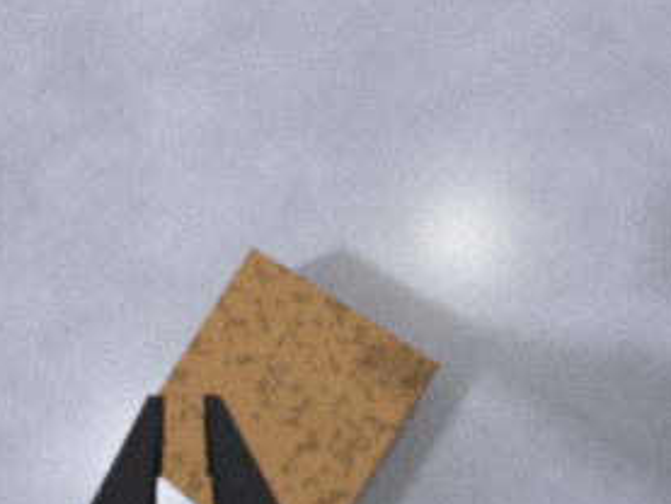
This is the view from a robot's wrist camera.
Question: Which of the two, point <364, 124> or the box @ <291, 396>, is further from the camera?
Answer: Point <364, 124>

Question: depth from camera for point <78, 502>
[meters]
Answer: 0.268 m

Question: how far is it the box @ <291, 396> to point <660, 178>
[meters]
Answer: 0.156 m

Question: Is the camera more than 0.1 m away from point <660, 178>?
Answer: Yes

